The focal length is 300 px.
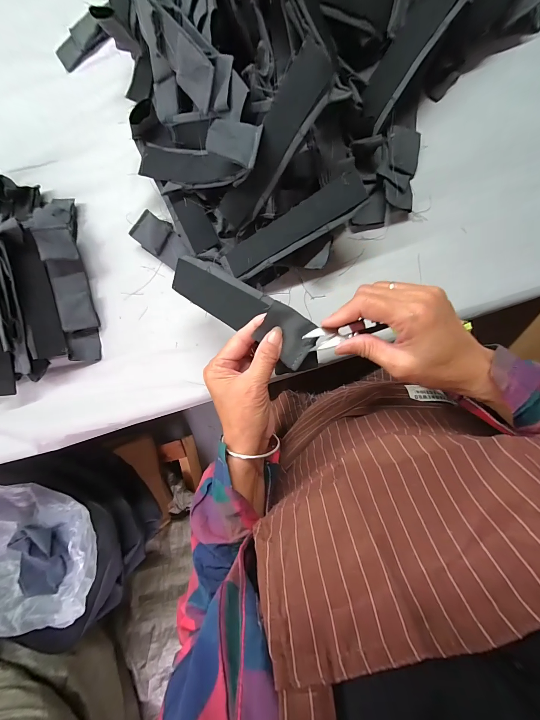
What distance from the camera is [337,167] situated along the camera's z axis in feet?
1.12

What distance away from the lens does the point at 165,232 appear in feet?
1.39

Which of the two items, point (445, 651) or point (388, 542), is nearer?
point (445, 651)

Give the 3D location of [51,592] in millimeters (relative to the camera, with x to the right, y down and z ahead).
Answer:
(-525, 560, 714)

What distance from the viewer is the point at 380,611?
0.15 metres

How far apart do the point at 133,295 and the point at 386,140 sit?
15.82 inches

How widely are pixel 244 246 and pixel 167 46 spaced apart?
231mm

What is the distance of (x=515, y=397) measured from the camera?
227 millimetres

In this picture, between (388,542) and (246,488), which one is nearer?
(388,542)

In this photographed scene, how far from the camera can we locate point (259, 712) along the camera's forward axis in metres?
0.14

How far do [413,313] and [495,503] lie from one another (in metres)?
0.13

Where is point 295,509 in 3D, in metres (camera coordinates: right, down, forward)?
(0.019, 0.109, 0.217)

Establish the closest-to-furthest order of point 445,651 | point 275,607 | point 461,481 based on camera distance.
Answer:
point 445,651 → point 275,607 → point 461,481

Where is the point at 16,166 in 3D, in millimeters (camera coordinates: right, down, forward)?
(-402, -308, 473)

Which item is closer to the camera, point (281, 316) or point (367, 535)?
point (367, 535)

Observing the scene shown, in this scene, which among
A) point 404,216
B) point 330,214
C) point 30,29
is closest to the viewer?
point 330,214

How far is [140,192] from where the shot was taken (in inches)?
17.69

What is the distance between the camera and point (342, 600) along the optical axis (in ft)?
0.52

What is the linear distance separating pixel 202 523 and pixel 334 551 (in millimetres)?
158

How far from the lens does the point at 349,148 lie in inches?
13.84

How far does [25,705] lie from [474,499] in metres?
1.08

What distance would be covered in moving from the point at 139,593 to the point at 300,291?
1258 mm

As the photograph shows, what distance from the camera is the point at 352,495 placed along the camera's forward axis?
0.20 m
